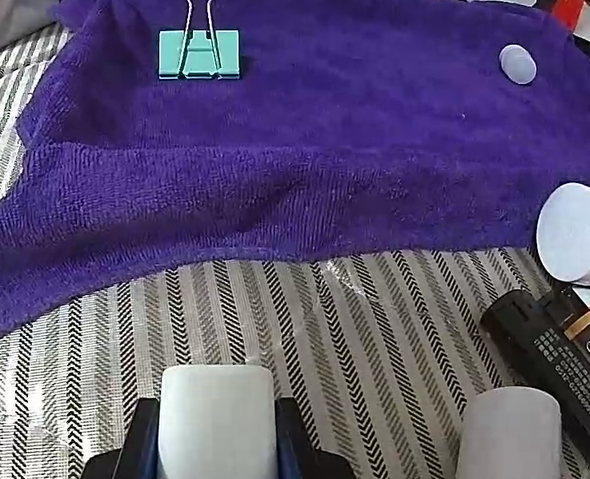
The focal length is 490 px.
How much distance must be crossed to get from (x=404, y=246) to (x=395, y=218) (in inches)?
0.62

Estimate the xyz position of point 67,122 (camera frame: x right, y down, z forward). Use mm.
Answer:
(-75, -41, 150)

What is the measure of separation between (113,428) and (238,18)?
25.5 centimetres

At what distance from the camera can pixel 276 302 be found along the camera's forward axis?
153 mm

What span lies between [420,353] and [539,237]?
0.234ft

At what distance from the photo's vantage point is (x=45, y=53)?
270mm

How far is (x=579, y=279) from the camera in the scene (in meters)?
0.154

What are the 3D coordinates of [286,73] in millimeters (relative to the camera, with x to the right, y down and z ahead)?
(-3, -89, 255)

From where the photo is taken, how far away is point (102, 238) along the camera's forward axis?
0.134 m

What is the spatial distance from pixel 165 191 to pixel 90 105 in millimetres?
66

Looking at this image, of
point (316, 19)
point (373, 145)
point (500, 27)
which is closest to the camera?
point (373, 145)

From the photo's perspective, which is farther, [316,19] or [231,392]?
[316,19]

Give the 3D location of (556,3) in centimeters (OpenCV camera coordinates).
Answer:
(24.9, -22.0, 37.2)

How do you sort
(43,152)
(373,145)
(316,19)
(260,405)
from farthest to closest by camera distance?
(316,19)
(373,145)
(43,152)
(260,405)

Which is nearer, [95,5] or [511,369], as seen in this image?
[511,369]

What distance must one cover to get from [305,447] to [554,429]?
0.216ft

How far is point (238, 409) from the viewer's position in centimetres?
10.0

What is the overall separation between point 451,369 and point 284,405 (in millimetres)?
62

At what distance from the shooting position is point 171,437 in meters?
0.094

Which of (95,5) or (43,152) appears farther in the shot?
(95,5)

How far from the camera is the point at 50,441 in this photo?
11.0cm

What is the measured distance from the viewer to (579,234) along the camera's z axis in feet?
0.503

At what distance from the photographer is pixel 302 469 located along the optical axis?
0.287ft
